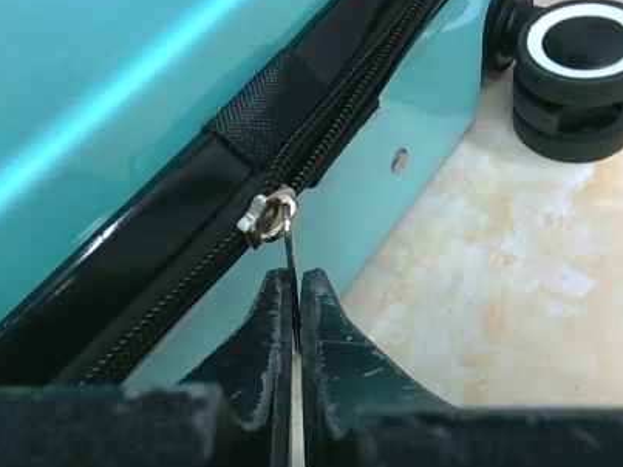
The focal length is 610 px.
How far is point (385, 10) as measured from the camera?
151 millimetres

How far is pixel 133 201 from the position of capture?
118 millimetres

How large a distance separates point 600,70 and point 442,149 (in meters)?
0.070

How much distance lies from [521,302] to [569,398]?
0.039m

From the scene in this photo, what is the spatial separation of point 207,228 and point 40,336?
3.7 cm

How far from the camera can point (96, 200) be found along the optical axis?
11.2 centimetres

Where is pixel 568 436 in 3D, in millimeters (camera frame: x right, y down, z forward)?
(14, 11, 33)

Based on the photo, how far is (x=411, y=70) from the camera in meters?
0.208

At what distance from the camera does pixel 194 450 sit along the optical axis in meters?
0.033

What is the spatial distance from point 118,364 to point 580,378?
16.4cm

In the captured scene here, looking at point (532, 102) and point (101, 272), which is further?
point (532, 102)

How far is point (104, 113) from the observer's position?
0.109 metres

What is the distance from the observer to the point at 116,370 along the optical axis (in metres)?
0.112

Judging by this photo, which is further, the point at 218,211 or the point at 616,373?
the point at 616,373

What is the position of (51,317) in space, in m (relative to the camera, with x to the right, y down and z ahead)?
(-0.047, 0.015, 0.108)

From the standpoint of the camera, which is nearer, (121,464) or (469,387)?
(121,464)

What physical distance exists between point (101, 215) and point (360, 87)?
0.223 feet

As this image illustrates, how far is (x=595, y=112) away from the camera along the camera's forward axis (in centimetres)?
25.2

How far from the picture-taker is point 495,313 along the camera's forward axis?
0.231 metres

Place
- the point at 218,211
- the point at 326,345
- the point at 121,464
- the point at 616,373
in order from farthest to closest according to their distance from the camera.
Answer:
the point at 616,373 → the point at 218,211 → the point at 326,345 → the point at 121,464

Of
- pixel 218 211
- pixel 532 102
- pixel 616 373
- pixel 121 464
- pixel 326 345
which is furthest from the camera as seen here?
pixel 532 102

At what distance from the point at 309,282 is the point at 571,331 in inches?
5.16

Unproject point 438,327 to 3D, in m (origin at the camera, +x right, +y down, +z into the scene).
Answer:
(0.048, 0.035, 0.232)
